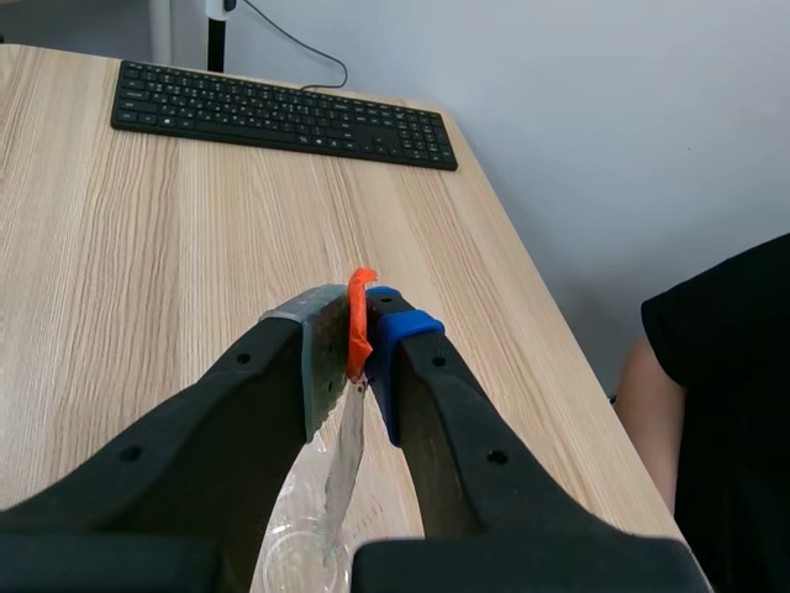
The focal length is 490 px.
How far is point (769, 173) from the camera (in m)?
0.638
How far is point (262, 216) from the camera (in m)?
0.504
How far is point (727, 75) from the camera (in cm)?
59.3
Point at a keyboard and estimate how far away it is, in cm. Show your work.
Location: (168, 101)
Edge pixels: (115, 94), (450, 143)
Size in the image = sqrt((450 - 115)^2 + (143 - 94)^2) = 339 px
Physical size: about 41.6 cm
Depth = focal length * physical size / size in the image = 490 * 41.6 / 339 = 60.1 cm
